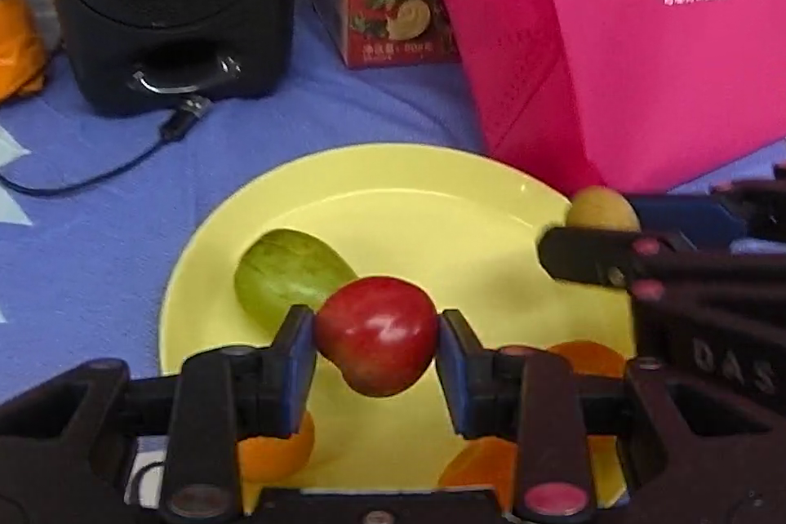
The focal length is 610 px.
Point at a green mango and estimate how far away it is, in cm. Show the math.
Position in the image: (286, 268)
Edges: (244, 309), (325, 243)
Size in pixels = √((325 − 244)² + (309 − 243)²) = 104 px
Real size ≈ 3.6 cm
Distance = focal length × real size ÷ size in pixels = 610 × 3.6 ÷ 104 = 21.1 cm
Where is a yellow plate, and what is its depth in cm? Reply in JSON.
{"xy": [445, 220], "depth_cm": 26.9}
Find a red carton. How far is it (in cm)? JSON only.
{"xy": [382, 11], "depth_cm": 33.6}
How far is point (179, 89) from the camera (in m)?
0.31
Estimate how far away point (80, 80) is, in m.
0.29
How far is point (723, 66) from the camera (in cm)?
29.8
